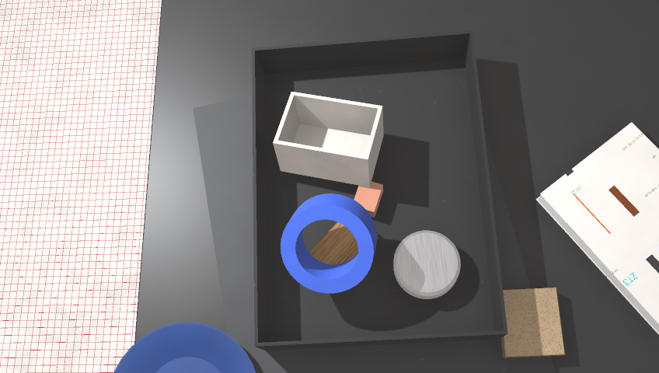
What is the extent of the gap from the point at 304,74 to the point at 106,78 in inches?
37.56

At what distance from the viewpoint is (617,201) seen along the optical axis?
0.90 meters

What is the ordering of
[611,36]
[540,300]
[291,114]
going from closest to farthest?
[540,300], [291,114], [611,36]

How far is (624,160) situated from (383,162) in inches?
12.45

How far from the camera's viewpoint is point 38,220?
1.69m

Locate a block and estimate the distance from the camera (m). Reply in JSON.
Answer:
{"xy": [370, 196], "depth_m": 0.919}

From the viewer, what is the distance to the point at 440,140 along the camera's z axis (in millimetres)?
964

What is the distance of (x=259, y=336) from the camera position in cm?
84.3

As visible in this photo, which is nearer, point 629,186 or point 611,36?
point 629,186

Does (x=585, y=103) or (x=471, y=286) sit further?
(x=585, y=103)

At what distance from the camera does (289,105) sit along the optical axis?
0.91m

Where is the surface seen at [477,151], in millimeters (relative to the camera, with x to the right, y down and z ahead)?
(198, -47, 929)

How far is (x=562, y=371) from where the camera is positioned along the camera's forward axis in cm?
86.6

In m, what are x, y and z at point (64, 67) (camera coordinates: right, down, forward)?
(-0.693, -0.310, 1.811)

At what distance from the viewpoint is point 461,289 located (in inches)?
35.49

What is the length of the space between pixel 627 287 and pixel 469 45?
1.219ft

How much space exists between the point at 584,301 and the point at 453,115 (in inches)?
11.92

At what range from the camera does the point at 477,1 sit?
1027 millimetres
